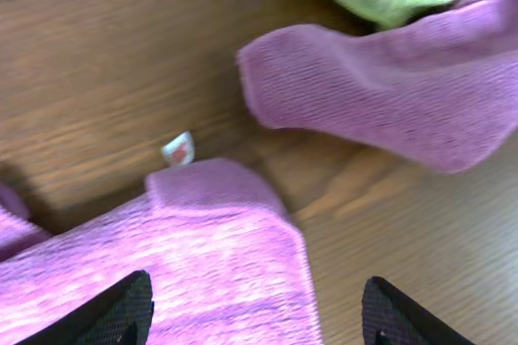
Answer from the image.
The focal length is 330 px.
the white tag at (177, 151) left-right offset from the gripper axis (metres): left: 0.050
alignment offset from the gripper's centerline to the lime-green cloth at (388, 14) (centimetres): right: 8.5, then up: 8.1
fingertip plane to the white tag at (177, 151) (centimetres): 12.0
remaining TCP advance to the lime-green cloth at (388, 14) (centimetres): 16.6
